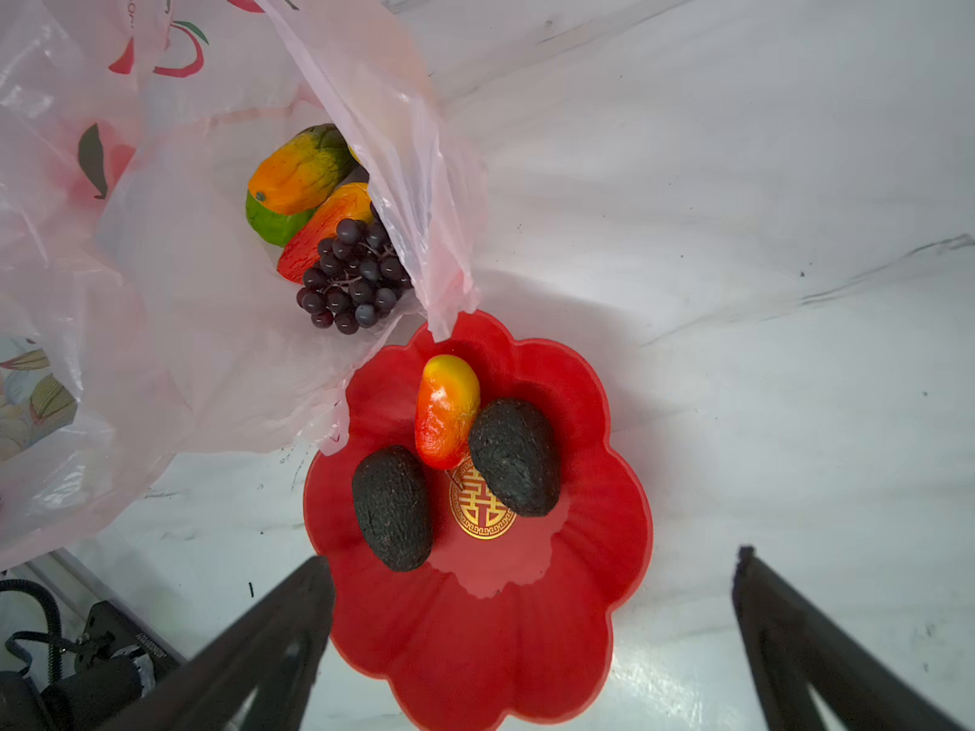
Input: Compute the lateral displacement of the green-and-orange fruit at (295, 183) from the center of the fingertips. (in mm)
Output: Best guess: 178 mm to the left.
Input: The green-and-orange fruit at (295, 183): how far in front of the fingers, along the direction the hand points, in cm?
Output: Close to 27.9 cm.
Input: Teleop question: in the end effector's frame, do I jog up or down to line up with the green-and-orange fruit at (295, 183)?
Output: It's up in the gripper's frame.
